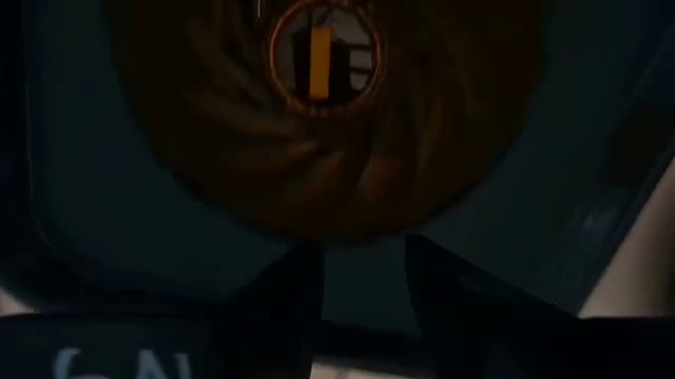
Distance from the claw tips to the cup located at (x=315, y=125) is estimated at 3 inches.
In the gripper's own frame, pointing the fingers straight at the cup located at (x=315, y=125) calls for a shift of 1 inch to the left and 1 inch up.
